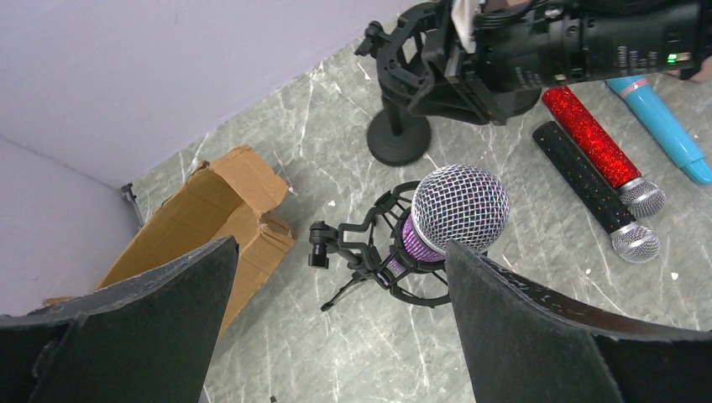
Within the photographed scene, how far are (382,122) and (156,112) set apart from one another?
0.397 m

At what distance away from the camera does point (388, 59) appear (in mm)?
344

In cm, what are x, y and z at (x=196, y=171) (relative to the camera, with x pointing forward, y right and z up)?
(53.2, -23.4, 4.7)

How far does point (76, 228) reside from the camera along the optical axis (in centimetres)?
56.7

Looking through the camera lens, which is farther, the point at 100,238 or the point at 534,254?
the point at 100,238

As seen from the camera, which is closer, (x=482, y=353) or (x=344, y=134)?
(x=482, y=353)

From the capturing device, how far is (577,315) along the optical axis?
0.074 m

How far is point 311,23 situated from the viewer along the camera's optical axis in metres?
0.640

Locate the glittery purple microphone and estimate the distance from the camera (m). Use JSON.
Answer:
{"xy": [460, 206], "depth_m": 0.183}

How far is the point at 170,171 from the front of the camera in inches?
27.84

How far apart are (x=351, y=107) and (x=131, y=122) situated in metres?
0.387

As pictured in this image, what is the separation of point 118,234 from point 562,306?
74.1 cm

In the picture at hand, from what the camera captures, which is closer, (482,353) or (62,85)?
(482,353)

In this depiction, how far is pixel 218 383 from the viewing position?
569 millimetres

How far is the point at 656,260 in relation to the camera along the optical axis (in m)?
0.501

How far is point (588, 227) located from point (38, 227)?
2.594ft

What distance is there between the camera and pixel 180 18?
526 mm

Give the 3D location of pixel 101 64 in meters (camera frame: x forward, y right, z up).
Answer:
(0.523, -0.371, 0.204)
